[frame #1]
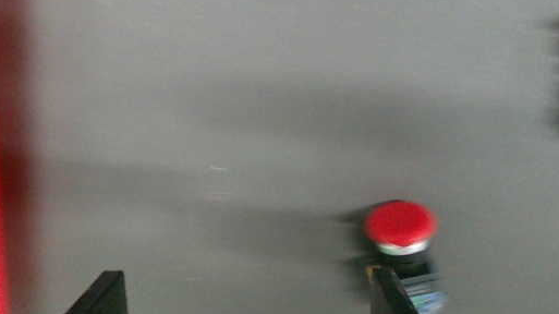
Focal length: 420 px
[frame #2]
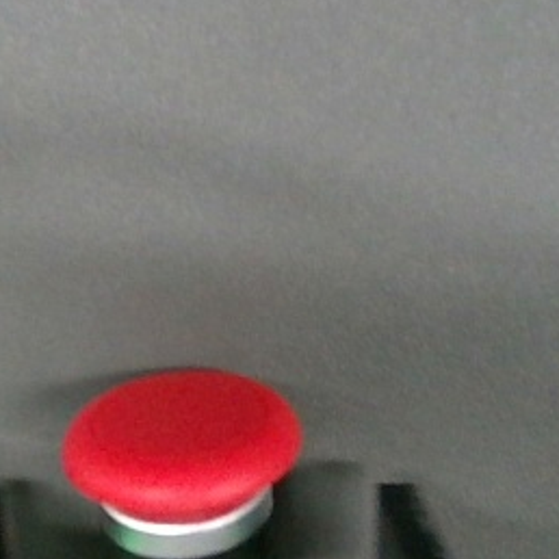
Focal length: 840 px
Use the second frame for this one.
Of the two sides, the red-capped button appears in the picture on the left.
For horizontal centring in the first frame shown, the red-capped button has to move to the left.
